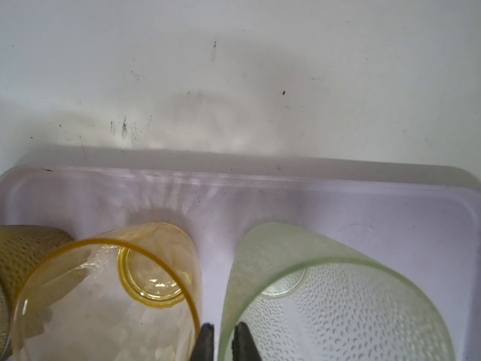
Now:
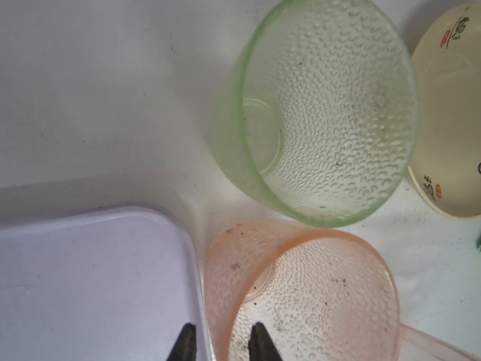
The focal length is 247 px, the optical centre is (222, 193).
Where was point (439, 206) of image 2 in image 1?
out of view
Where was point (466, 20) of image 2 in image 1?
out of view
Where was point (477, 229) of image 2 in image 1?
out of view
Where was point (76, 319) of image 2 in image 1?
[392, 259]
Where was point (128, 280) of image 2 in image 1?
[431, 244]
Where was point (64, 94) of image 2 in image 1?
[424, 106]
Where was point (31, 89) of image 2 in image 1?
[406, 101]
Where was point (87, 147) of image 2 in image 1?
[428, 144]
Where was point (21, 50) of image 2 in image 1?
[407, 76]
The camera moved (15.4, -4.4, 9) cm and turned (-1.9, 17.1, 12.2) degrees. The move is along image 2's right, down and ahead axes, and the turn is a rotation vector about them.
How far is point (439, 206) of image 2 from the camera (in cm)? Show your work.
Match in image 1: out of view, so can't triangulate
Depth ≈ 19.1 cm
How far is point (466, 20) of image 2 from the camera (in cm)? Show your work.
Match in image 1: out of view, so can't triangulate
Depth ≈ 18.6 cm
